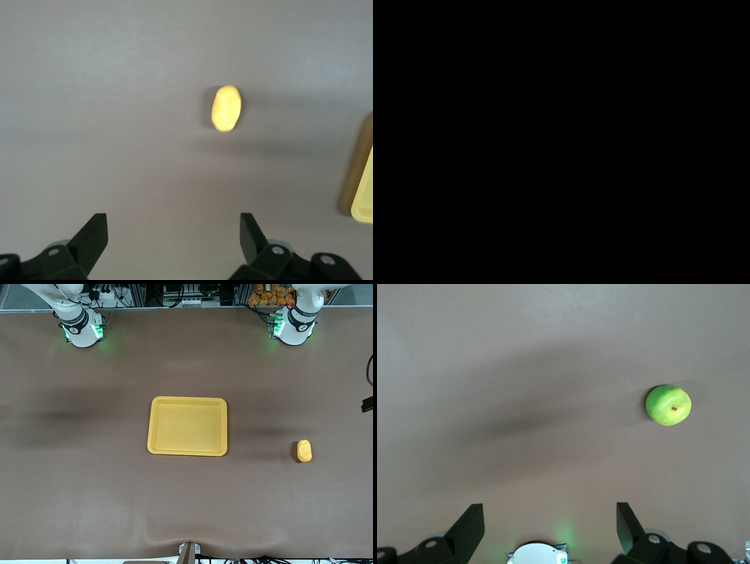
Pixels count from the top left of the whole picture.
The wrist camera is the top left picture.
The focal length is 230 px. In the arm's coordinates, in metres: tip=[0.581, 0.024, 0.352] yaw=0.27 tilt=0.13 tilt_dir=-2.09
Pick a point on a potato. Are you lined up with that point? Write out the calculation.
Potato: pixel (226, 108)
Spot straight below the gripper: (197, 142)
Error right in the picture ≈ 0.060 m
Error up in the picture ≈ 0.076 m
Picture right, in the arm's axes = (cos(yaw), sin(yaw)) = (cos(0.27), sin(0.27)) = (0.964, 0.267)
Picture up, in the arm's axes = (-sin(yaw), cos(yaw)) = (-0.267, 0.964)
Move = error right · picture right + error up · picture up = 0.060 · (0.964, 0.267) + 0.076 · (-0.267, 0.964) = (0.038, 0.089) m
New position = tip + move = (0.581, 0.024) + (0.038, 0.089) = (0.619, 0.113) m
Distance to move = √(0.038² + 0.089²) = 0.097 m
Lined up (within 0.02 m)? 0.097 ≥ 0.02, so no
